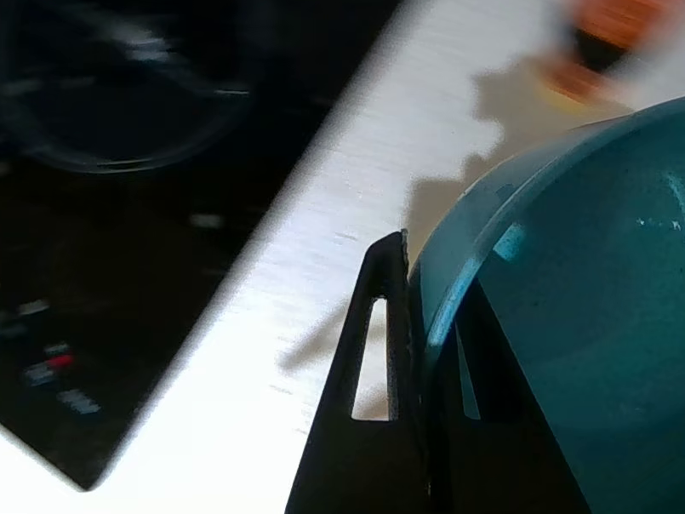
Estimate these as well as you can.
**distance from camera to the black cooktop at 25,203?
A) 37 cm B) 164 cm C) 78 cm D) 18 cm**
A)

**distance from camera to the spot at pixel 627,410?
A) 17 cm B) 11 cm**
A)

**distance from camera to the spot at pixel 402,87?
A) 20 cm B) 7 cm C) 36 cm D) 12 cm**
C)

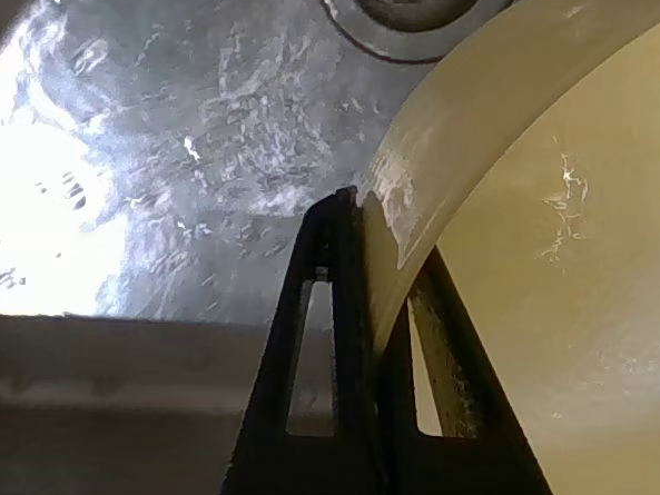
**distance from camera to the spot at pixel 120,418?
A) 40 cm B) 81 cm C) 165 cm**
A)

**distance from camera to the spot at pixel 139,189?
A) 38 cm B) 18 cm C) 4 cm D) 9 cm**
A)

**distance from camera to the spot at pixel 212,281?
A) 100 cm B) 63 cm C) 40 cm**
C)

